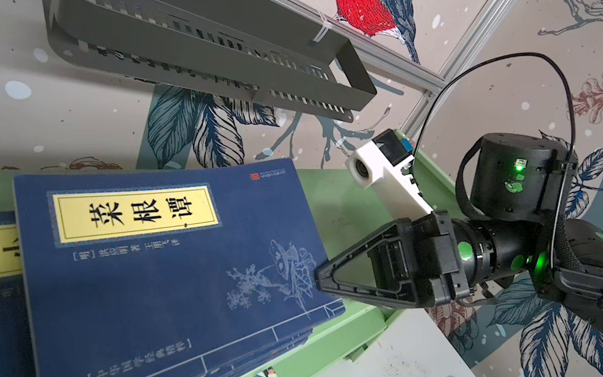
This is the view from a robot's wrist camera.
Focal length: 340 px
The range from the camera to the surface at column 163, row 47 is 12.5 inches.
The scene depth at the surface at column 495, row 69 is 30.4 inches.
The actual distance between the surface at column 495, row 69 and the surface at column 263, row 22 is close to 22.8 inches.
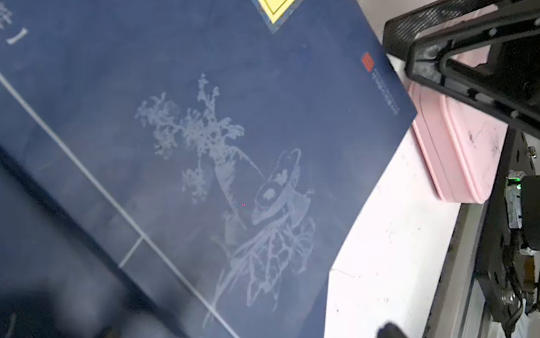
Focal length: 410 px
The range from the camera to the surface at column 270, row 87 is 5.7 inches.
The scene depth at the surface at column 83, row 138 is 3.9 inches.
The actual distance between the surface at column 245, row 55 and the surface at column 425, row 182 is close to 7.8 inches.
